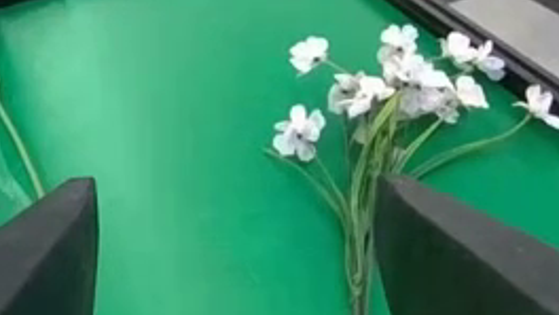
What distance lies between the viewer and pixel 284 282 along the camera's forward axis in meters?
0.41

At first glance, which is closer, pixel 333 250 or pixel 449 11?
pixel 333 250

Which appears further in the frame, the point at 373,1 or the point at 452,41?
the point at 373,1

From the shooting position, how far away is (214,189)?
18.28 inches

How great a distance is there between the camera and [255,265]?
1.367ft

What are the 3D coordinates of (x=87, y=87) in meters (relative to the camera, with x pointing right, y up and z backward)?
(-0.162, 0.058, -0.559)

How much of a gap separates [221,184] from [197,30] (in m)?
0.20

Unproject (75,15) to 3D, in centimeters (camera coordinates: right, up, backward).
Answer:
(-20.1, 13.9, -64.7)

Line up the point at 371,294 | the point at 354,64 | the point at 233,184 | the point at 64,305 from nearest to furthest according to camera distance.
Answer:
the point at 64,305
the point at 371,294
the point at 233,184
the point at 354,64

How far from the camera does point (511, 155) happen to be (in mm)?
481

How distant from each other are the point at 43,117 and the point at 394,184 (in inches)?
18.73

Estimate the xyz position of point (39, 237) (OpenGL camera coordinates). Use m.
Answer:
(-0.028, -0.009, -0.077)

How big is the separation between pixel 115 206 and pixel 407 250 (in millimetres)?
381

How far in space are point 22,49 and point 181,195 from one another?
0.850 feet

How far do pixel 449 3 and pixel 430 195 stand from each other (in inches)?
90.04

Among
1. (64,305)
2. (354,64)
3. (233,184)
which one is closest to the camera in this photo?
(64,305)

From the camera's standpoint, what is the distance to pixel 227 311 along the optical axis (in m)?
0.39

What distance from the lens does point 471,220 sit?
3.62 inches

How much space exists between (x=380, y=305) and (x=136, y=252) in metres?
0.15

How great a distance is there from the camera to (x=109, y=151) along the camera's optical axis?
0.50 metres

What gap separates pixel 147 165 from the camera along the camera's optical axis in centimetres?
48.5

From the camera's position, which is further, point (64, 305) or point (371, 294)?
point (371, 294)

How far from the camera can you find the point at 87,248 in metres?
0.09
